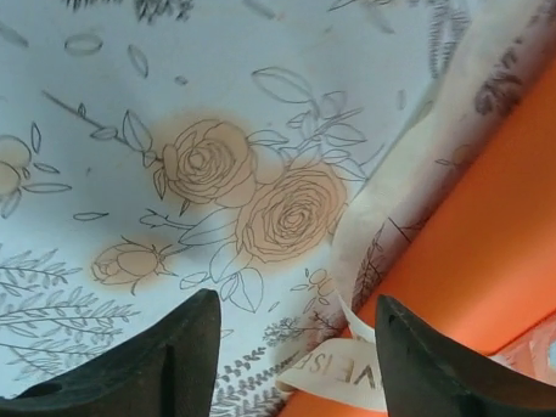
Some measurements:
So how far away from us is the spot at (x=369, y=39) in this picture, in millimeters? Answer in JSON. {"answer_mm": 140}
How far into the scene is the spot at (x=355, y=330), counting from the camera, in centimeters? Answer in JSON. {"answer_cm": 19.2}
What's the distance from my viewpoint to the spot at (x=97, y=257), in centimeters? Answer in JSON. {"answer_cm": 13.8}
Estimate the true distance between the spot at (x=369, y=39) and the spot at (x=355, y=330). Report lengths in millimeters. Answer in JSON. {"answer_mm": 112}
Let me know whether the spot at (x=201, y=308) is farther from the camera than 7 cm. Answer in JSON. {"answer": true}
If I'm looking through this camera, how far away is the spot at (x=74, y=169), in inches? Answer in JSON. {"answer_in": 4.8}
